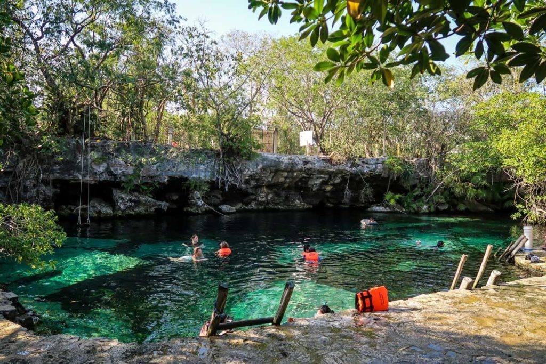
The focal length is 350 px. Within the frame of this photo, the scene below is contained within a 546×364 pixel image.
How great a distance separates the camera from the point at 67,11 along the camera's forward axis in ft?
42.8

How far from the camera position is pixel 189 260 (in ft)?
38.1

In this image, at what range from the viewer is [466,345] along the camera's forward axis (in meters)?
4.91

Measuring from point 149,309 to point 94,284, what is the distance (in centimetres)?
242

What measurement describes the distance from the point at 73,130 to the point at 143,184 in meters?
4.89

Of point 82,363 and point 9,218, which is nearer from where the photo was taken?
point 82,363

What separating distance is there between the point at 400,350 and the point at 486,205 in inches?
1117

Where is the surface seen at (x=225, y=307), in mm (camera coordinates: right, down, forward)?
(-1070, 2842, 7828)

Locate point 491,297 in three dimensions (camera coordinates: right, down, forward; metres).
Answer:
(4.52, 2.38, 7.14)

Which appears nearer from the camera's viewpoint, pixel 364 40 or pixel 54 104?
pixel 364 40

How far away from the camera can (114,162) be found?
19.4 m

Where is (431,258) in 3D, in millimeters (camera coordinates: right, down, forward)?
(5816, 2824, 12695)

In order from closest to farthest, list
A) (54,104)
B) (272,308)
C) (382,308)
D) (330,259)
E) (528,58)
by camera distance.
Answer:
(528,58) → (382,308) → (272,308) → (330,259) → (54,104)

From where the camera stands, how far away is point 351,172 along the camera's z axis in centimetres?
2680

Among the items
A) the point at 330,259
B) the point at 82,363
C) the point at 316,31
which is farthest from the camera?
the point at 330,259

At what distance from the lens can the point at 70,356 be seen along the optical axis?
420 centimetres

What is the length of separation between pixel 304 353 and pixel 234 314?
3.26m

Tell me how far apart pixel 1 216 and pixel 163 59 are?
467 inches

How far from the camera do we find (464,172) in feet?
81.3

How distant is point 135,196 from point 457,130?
2433cm

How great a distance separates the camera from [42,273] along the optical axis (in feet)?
31.7

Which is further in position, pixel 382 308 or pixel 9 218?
pixel 9 218

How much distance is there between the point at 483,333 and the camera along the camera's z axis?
5.35 metres
